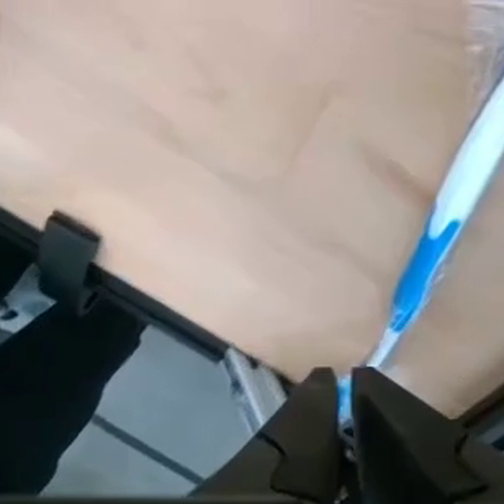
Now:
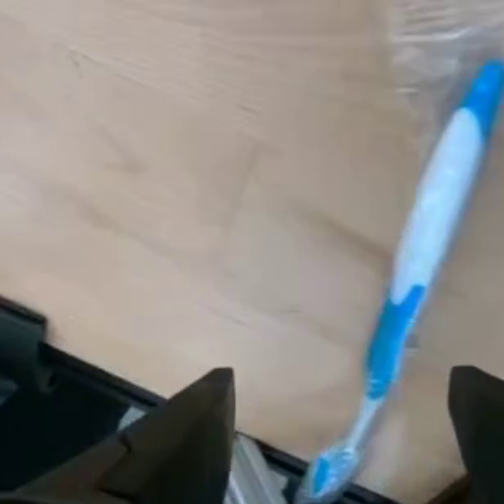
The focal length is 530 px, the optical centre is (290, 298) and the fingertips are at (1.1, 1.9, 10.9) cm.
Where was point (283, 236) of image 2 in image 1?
[340, 170]
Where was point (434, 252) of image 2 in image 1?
[472, 194]
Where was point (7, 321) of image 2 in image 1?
[63, 237]
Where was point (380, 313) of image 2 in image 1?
[415, 248]
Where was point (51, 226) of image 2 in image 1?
[128, 145]
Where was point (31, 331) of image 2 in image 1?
[84, 249]
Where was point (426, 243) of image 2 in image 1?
[466, 185]
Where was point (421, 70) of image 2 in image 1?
[488, 31]
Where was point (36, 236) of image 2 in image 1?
[111, 154]
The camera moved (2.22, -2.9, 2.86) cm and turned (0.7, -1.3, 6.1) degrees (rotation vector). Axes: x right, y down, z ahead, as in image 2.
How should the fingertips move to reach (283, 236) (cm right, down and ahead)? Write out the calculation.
Same point in image 1: (340, 170)
Lens distortion: small
Corrected for the turn = (340, 170) rotated by (-0.7, 1.3, -6.1) degrees = (338, 171)
Shift in y = 171 − 236 = -65 px
Pixels from centre = 171 − 298 = -127 px
Depth = (focal length × move down − pixels from centre × move ahead) ÷ shift = (530 × (-2.9) − (-127) × 2.86) ÷ (-65) = (-1537 − (-363.22)) ÷ (-65) = -1173.78 ÷ (-65) = 18.1 cm
Right of the camera = (x − centre x) × depth ÷ focal length = (283 − 290) × 18.1 ÷ 530 = -0.2 cm
Down from the camera = (y − centre y) × depth ÷ focal length = (236 − 298) × 18.1 ÷ 530 = -2.1 cm
From the fingertips = (right, down, depth) − fingertips = (-0.2, -2.1, 18.1) − (1.1, 1.9, 10.9) = (-1.3, -4.0, 7.2) cm
Would the fingertips close on that exact spot? no
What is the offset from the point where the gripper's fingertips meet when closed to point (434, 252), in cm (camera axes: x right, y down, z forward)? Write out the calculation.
Same point in image 1: (472, 194)
Lens distortion: small
Corrected for the turn = (472, 194) rotated by (-0.7, 1.3, -6.1) degrees = (473, 180)
Shift in y = 180 − 252 = -72 px
Pixels from centre = 180 − 298 = -118 px
Depth = (focal length × move down − pixels from centre × move ahead) ÷ shift = (530 × (-2.9) − (-118) × 2.86) ÷ (-72) = (-1537 − (-337.48)) ÷ (-72) = -1199.52 ÷ (-72) = 16.7 cm
Right of the camera = (x − centre x) × depth ÷ focal length = (434 − 290) × 16.7 ÷ 530 = 4.5 cm
Down from the camera = (y − centre y) × depth ÷ focal length = (252 − 298) × 16.7 ÷ 530 = -1.4 cm
From the fingertips = (right, down, depth) − fingertips = (4.5, -1.4, 16.7) − (1.1, 1.9, 10.9) = (3.4, -3.3, 5.8) cm
Would the fingertips close on that exact spot? no
